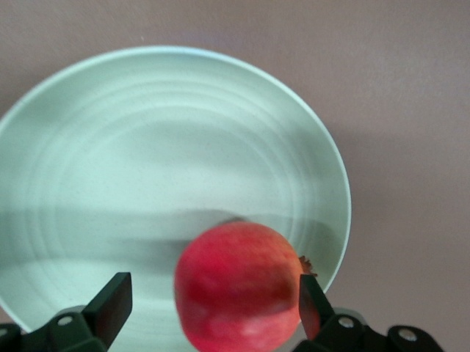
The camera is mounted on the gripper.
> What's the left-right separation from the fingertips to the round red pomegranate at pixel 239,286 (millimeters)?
12 millimeters right
